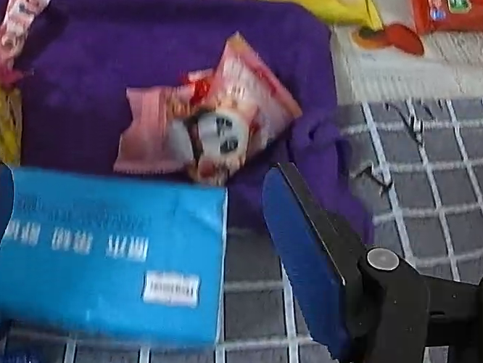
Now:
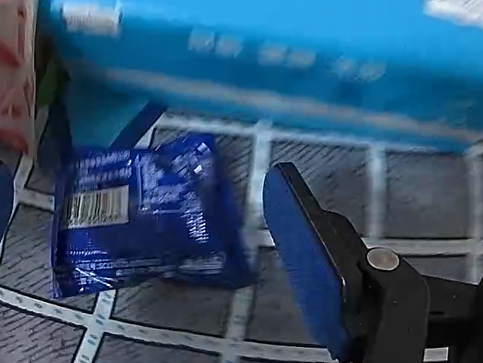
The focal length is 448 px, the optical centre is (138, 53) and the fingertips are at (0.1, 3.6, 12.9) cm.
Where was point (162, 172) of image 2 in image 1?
out of view
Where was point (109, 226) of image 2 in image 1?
out of view
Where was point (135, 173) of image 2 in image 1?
out of view
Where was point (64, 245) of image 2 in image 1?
out of view
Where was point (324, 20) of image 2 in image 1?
[81, 304]
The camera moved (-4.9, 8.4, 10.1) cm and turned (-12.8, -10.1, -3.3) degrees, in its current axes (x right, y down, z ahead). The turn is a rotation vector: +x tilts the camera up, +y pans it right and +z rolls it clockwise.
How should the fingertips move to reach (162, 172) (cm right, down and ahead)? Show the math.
In image 1: out of view, so can't triangulate
Depth by eye ≈ 13.8 cm
Right of the camera = (x - centre x) × depth / focal length = (162 - 138) × 13.8 / 448 = 0.7 cm
Down from the camera = (y - centre y) × depth / focal length = (172 - 53) × 13.8 / 448 = 3.7 cm
From the fingertips = (right, down, depth) - fingertips = (0.7, 3.7, 13.8) - (0.1, 3.6, 12.9) = (0.6, 0.1, 0.9) cm
If I closed now, would that point be between the fingertips? maybe
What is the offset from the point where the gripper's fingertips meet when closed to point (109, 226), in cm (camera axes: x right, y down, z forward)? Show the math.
In image 1: out of view, so can't triangulate
Depth by eye ≈ 13.2 cm
Right of the camera ≈ -0.9 cm
Down from the camera ≈ 5.4 cm
From the fingertips = (right, down, depth) - fingertips = (-0.9, 5.4, 13.2) - (0.1, 3.6, 12.9) = (-1.0, 1.8, 0.3) cm
If I closed now, would that point be between the fingertips? maybe
